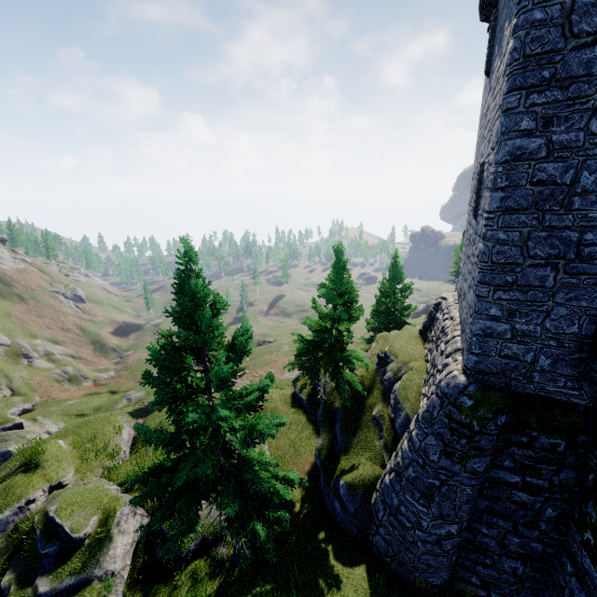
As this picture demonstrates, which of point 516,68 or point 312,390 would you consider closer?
point 516,68

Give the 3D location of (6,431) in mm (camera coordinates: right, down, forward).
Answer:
(-23605, 10764, 24172)

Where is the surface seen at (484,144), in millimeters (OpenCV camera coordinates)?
(6975, -5786, 11188)

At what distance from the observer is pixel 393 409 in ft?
46.1

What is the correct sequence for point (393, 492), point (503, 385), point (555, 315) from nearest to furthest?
1. point (555, 315)
2. point (503, 385)
3. point (393, 492)

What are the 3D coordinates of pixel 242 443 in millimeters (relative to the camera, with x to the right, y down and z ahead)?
(-1675, 4305, 8859)

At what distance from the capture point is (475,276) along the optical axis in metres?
9.58

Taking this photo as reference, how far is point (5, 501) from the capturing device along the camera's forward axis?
13047mm

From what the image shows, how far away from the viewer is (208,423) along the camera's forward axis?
29.0 ft

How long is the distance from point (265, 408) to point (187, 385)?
45.7 feet

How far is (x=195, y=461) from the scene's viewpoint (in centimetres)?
827

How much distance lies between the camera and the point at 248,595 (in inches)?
426

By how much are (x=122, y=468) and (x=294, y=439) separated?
967cm

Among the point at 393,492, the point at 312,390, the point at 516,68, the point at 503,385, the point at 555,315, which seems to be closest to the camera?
the point at 516,68

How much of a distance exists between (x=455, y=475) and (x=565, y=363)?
4752 mm

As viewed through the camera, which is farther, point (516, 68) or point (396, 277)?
point (396, 277)

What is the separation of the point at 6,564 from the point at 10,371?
59970 mm

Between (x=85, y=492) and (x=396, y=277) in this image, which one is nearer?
(x=85, y=492)

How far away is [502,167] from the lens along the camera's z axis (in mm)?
7934

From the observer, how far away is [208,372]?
9422mm

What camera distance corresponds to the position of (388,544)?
11.2 meters

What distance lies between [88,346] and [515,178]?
88.2m

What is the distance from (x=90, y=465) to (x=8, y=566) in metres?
4.82
